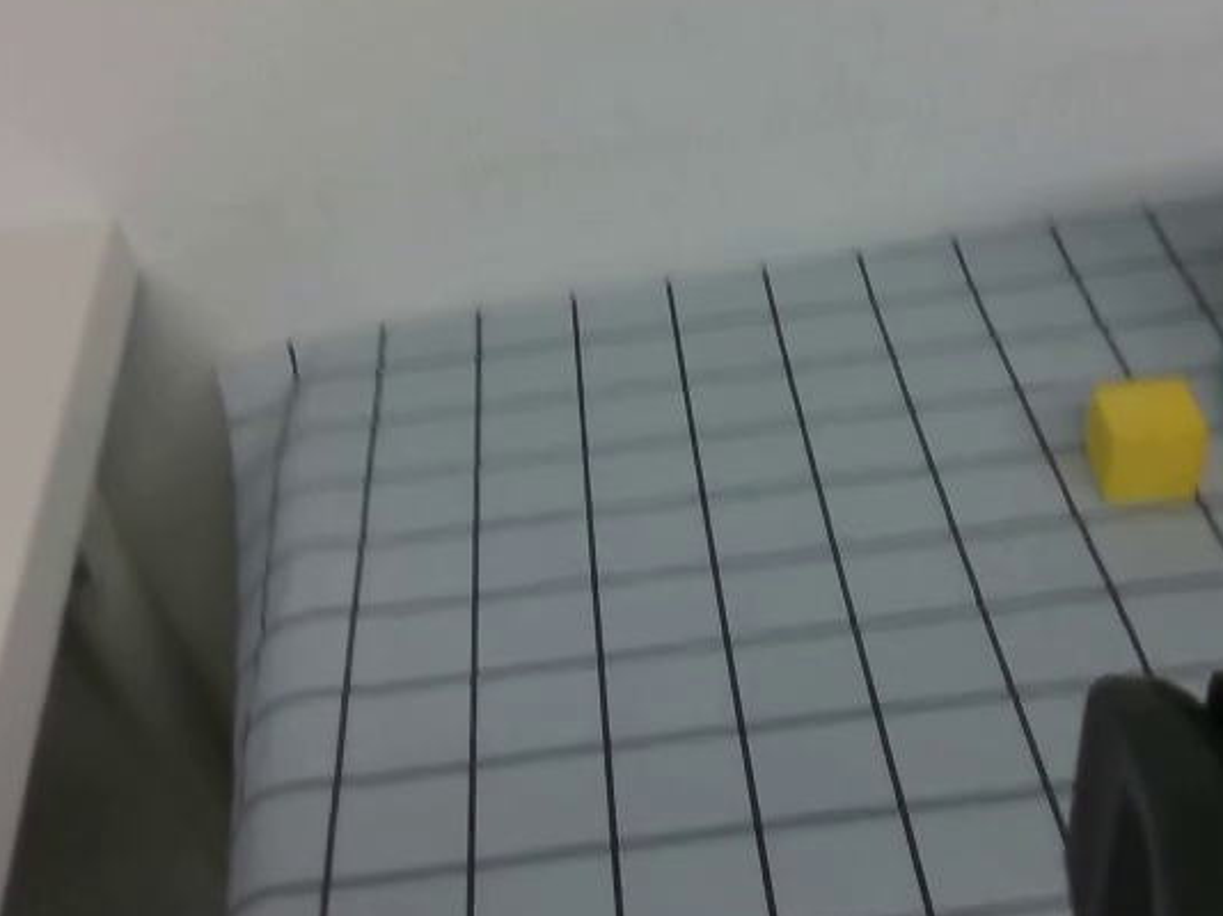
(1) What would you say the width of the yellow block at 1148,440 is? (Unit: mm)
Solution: Approximately 49 millimeters.
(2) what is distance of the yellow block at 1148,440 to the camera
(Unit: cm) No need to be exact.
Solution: Roughly 60 centimeters.
